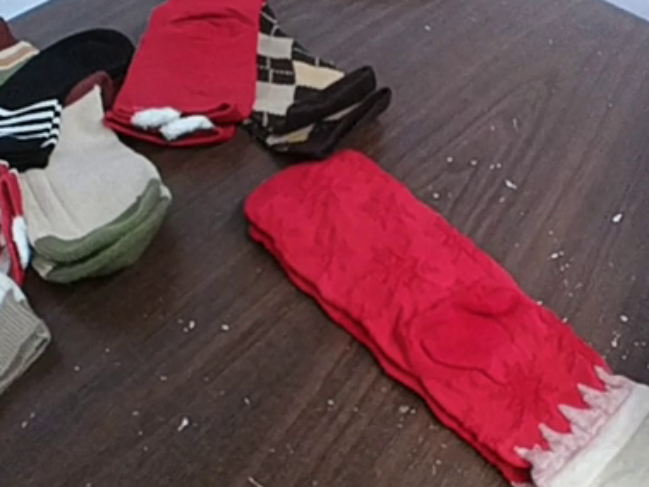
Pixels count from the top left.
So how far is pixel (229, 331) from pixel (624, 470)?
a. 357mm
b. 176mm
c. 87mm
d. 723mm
b.

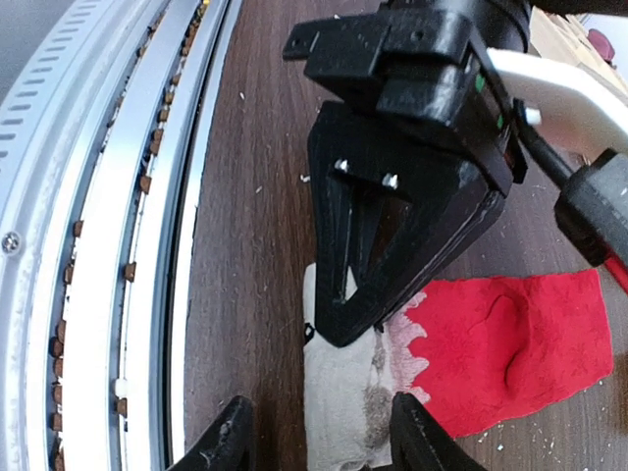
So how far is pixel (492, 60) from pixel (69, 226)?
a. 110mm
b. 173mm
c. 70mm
b.

